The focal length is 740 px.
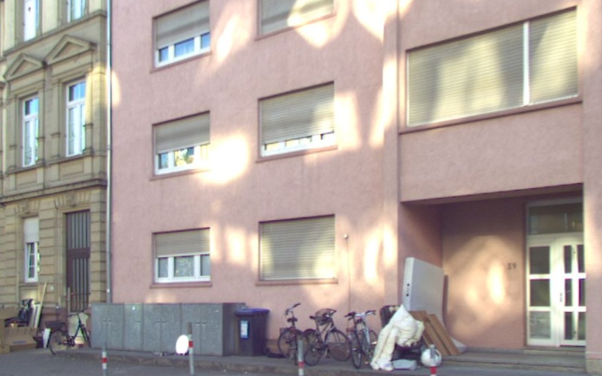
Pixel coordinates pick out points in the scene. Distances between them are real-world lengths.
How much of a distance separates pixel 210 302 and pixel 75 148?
7151mm

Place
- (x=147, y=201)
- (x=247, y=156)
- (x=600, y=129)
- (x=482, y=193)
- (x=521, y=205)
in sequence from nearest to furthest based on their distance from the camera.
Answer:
(x=600, y=129) < (x=482, y=193) < (x=521, y=205) < (x=247, y=156) < (x=147, y=201)

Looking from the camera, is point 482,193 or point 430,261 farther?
point 430,261

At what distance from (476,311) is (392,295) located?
2.17m

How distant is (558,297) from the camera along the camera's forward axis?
1505 centimetres

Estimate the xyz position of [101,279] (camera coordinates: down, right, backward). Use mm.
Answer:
(2512, -5677, -20526)

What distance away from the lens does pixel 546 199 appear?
1525 centimetres

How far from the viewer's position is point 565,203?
1526cm

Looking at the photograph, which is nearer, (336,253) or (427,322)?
(427,322)

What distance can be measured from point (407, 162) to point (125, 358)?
7.88 metres

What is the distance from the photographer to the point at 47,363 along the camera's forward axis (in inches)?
724

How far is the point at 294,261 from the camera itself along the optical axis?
16978 mm

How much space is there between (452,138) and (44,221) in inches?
528

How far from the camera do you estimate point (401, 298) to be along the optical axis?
1475 centimetres

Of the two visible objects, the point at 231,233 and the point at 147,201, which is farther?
the point at 147,201

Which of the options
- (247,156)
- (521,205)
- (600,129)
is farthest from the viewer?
(247,156)

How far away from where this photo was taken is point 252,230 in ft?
57.7

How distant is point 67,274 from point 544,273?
13.4 m

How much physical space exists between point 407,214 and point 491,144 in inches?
84.1

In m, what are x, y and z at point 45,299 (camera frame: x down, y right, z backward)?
(3.28, -7.86, -21.95)

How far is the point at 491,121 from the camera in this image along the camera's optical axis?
1412cm

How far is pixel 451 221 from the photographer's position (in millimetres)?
16346

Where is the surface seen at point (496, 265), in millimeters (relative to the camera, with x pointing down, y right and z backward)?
(1571, 3970, -15610)
